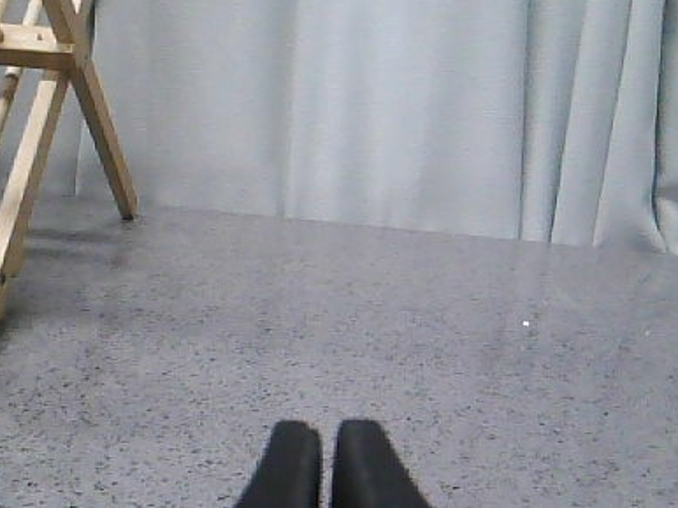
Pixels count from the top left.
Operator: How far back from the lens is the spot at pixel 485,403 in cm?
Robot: 41.5
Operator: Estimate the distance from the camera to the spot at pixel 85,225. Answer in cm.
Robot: 65.2
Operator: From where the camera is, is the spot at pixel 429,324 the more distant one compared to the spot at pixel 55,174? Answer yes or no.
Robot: No
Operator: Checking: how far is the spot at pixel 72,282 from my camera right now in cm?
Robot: 53.4
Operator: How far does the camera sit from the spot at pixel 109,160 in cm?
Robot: 60.7
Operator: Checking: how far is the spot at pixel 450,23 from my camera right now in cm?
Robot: 67.2
